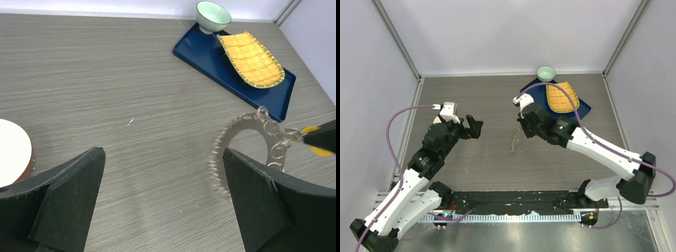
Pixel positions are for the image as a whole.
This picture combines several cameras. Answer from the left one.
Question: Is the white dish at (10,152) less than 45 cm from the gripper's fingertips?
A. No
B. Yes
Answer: B

